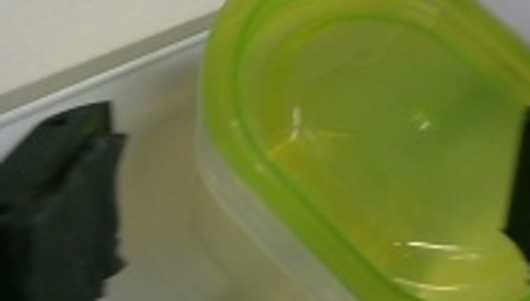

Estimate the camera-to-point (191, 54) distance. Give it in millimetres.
208 mm
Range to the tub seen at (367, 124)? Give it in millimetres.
148 mm
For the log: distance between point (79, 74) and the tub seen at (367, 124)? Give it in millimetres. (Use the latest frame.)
85 mm
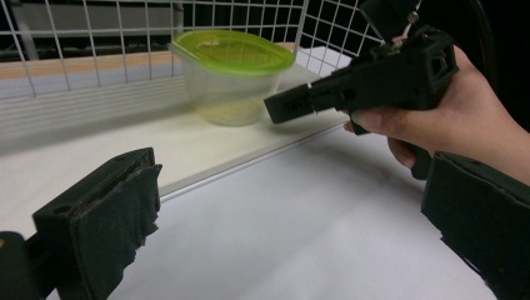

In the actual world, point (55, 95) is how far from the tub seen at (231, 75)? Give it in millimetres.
167 mm
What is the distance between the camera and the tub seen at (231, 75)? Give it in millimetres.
212 mm
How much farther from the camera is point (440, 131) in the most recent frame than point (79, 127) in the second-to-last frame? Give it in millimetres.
89 mm
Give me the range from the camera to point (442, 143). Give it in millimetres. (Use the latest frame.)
180 mm
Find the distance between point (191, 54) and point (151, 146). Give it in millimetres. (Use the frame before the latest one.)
42 mm
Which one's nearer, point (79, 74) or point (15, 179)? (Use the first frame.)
point (15, 179)
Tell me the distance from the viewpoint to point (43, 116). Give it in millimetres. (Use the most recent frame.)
216 mm
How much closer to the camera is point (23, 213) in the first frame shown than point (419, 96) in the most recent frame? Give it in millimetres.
107 mm
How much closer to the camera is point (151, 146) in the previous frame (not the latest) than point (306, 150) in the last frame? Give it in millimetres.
91 mm
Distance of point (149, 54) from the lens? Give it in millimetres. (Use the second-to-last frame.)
195 mm
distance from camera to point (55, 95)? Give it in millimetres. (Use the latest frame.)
243 mm
